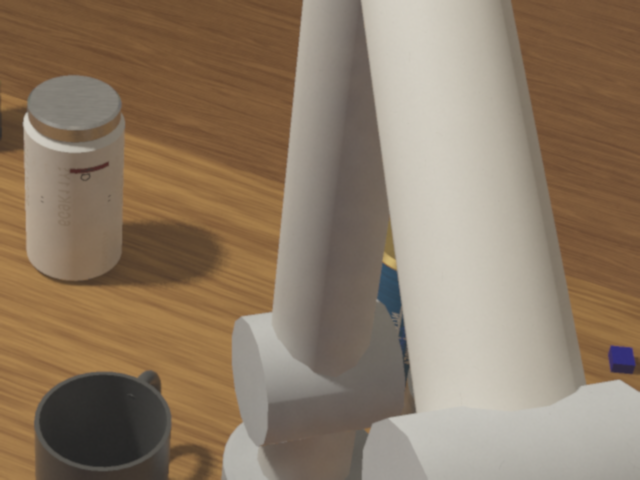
Seen from the camera, the jar seen at x=74, y=177 lies at a depth of 3.9 feet.
The Euclidean distance from the surface at x=576, y=311 to the mug seen at x=103, y=429 measures 1.4 feet.
From the look of it, the surface at x=291, y=222 is 3.1 feet from the camera.
